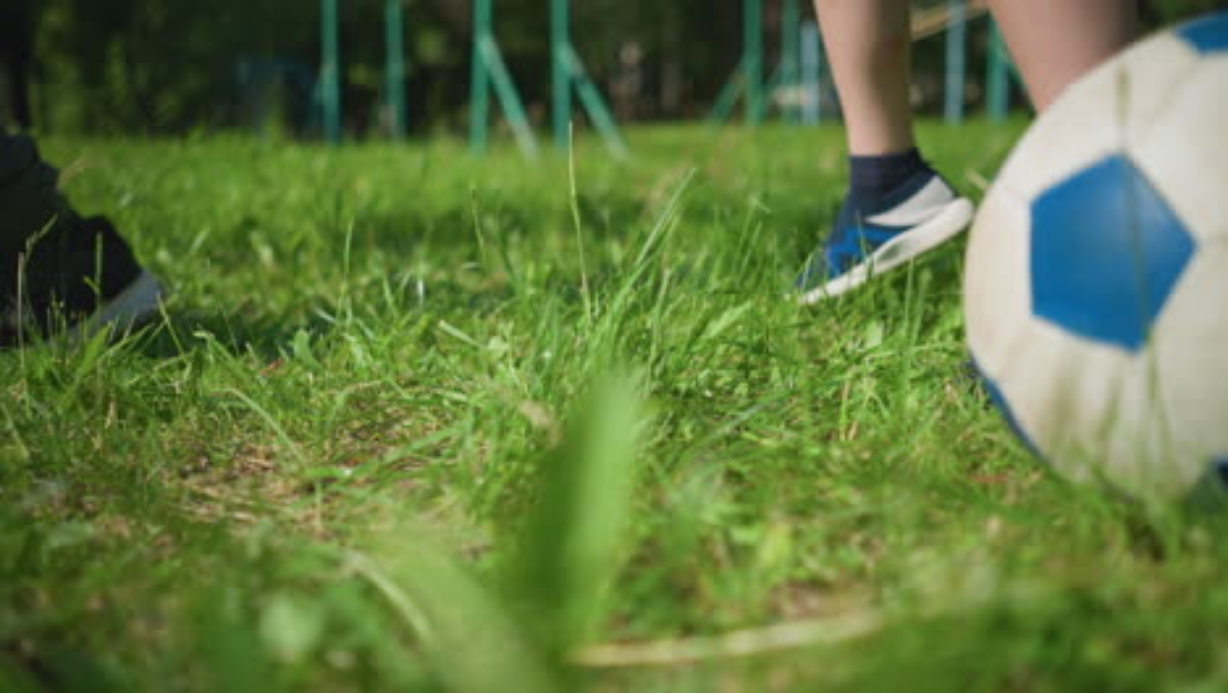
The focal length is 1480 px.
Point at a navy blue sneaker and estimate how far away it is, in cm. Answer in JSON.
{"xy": [882, 234], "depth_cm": 146.9}
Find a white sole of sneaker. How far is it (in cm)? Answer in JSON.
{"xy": [898, 250], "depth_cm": 142.1}
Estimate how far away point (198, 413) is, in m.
1.223
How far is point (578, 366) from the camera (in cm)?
116.6
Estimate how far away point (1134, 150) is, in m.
0.945
